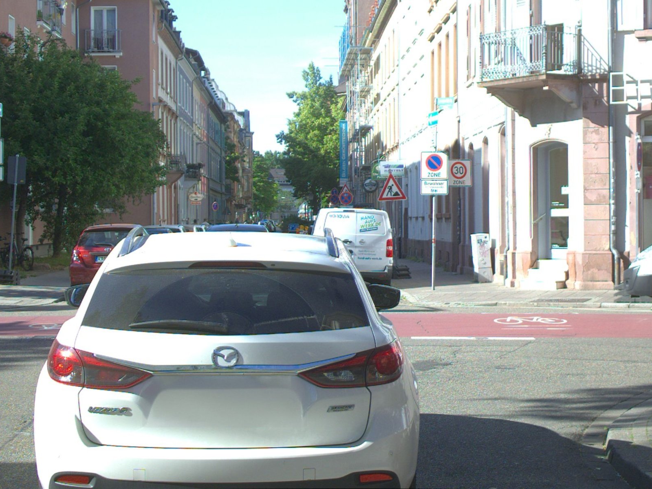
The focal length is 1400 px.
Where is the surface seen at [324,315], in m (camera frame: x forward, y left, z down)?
(6.10, 0.01, 0.31)

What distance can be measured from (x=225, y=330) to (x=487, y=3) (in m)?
30.7

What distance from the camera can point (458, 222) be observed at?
141 feet

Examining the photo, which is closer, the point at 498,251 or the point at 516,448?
the point at 516,448

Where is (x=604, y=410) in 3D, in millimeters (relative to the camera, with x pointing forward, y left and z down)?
(11081, -2215, 1313)

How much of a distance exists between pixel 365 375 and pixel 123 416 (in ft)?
3.38

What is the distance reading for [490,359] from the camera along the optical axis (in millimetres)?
14757

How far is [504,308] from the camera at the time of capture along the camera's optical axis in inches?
923

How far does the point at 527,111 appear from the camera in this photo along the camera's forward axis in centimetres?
2925

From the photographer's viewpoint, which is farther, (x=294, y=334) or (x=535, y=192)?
(x=535, y=192)

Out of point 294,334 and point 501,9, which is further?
point 501,9

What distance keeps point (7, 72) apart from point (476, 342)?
26707mm

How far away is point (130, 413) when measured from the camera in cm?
585

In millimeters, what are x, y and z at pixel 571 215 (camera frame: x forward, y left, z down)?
(28812, -5080, -600)

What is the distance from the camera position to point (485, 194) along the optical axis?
37286 mm

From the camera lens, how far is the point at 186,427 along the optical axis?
583cm

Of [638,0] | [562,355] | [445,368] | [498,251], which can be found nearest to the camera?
[445,368]

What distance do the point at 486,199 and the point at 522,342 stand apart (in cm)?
2065

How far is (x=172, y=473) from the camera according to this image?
573cm

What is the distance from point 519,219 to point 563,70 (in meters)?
4.07

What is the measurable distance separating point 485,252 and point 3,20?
2003cm

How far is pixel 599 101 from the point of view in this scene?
90.6 feet

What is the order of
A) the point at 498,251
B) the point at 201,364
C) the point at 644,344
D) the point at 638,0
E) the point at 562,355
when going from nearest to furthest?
1. the point at 201,364
2. the point at 562,355
3. the point at 644,344
4. the point at 638,0
5. the point at 498,251
